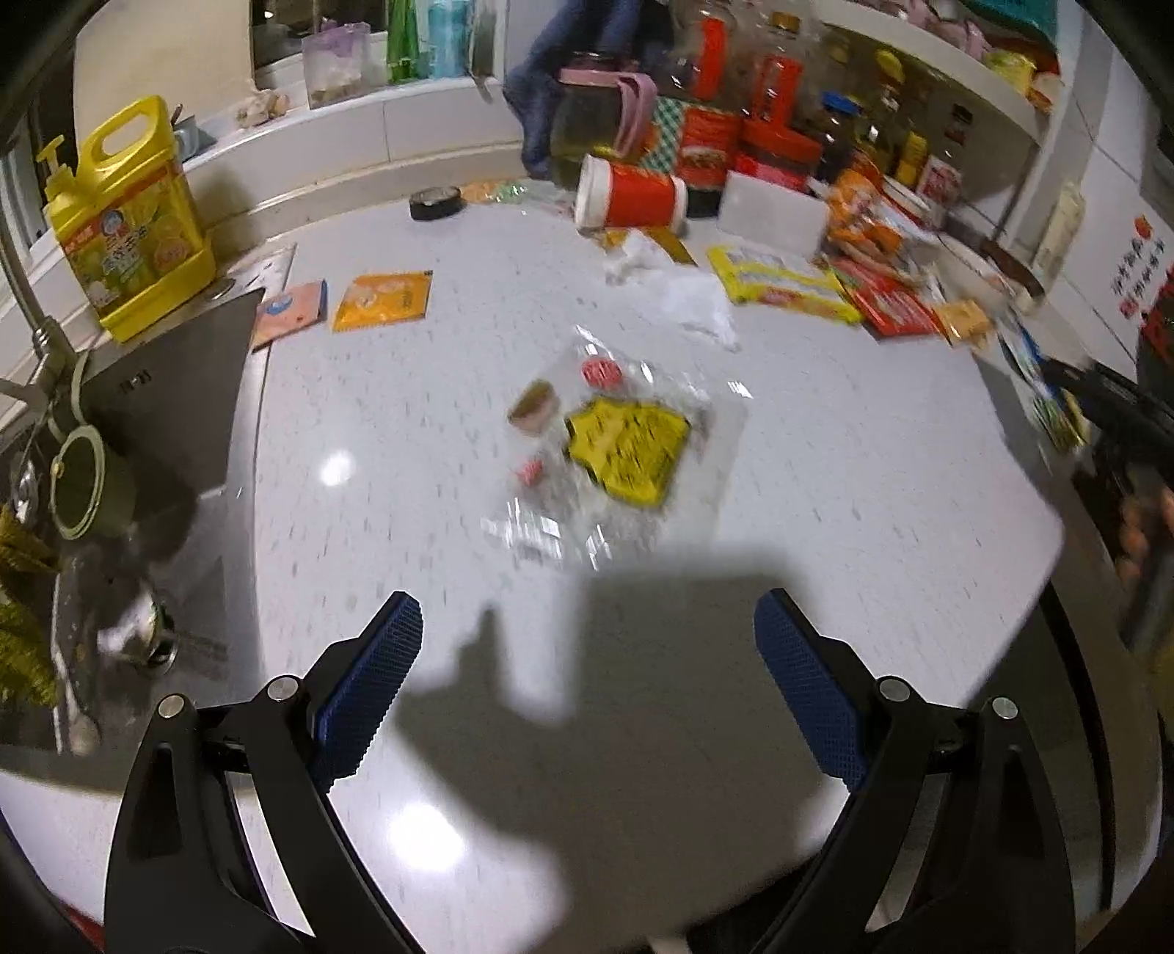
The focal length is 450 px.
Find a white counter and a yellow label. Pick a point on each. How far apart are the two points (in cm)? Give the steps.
White counter: pixel (412, 514), depth ≈ 18.2 cm
Yellow label: pixel (624, 448), depth ≈ 20.0 cm
Gap in the image plane ≈ 9.6 cm
Depth gap = 20.0 - 18.2 = 1.8 cm
Total distance = sqrt(gap in the image plane^2 + depth gap^2) = sqrt(9.6^2 + 1.8^2) = 9.8 cm
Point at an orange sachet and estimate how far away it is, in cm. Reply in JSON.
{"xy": [384, 299], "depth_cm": 25.9}
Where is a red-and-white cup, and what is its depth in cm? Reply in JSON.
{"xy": [632, 193], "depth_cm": 29.8}
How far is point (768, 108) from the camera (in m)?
0.324
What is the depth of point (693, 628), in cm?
16.5
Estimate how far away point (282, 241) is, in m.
0.327
